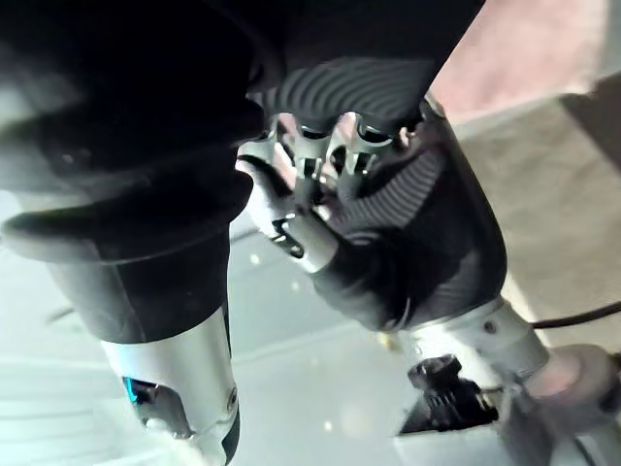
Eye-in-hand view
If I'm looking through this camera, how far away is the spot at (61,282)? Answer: Approximately 0.07 m.
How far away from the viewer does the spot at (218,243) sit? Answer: Approximately 0.07 m.
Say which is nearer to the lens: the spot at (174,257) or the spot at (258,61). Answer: The spot at (174,257).
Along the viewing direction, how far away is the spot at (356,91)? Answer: Approximately 0.13 m.
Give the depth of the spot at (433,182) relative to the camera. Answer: Approximately 0.21 m.
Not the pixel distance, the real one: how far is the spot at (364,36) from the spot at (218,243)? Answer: Approximately 0.09 m.
